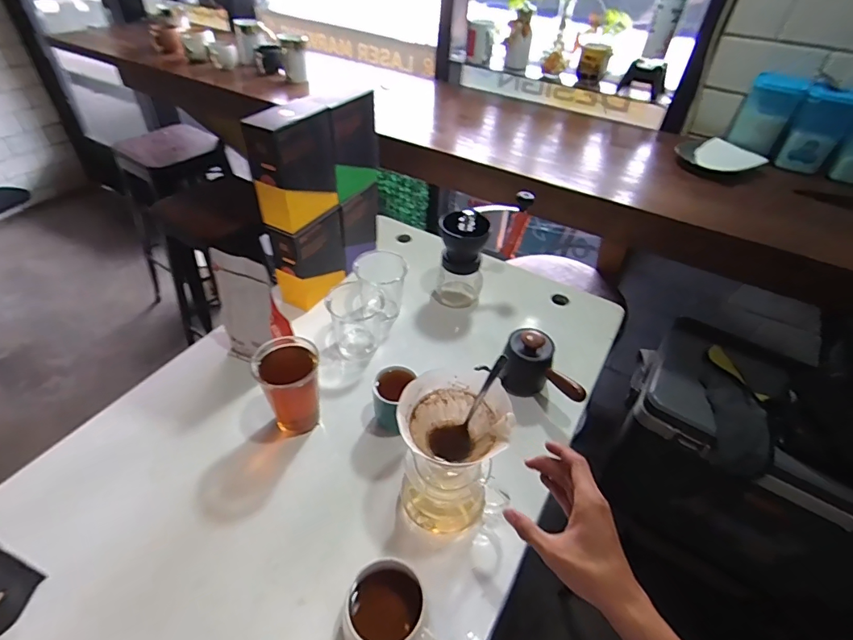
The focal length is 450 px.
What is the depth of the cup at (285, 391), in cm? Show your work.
Endpoints: (289, 336), (289, 434)
Real size ≈ 13.6 cm
Apparent size = 434 - 336 = 98 px
Distance from the camera = focal length * real size / apparent size = 450 * 13.6 / 98 = 62.4 cm
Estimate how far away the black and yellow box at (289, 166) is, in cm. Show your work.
Endpoints: (276, 105), (302, 229)
Real size ≈ 19.6 cm
Apparent size = sqrt((302 - 276)^2 + (229 - 105)^2) = 127 px
Distance from the camera = focal length * real size / apparent size = 450 * 19.6 / 127 = 69.4 cm
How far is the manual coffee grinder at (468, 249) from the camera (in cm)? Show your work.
Endpoints: (521, 191), (454, 308)
Real size ≈ 25.2 cm
Apparent size = sqrt((521 - 454)^2 + (308 - 191)^2) = 135 px
Distance from the camera = focal length * real size / apparent size = 450 * 25.2 / 135 = 84.0 cm
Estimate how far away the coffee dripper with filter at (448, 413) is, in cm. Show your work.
Endpoints: (396, 415), (513, 415)
Real size ≈ 13.0 cm
Apparent size = 513 - 396 = 117 px
Distance from the camera = focal length * real size / apparent size = 450 * 13.0 / 117 = 50.0 cm
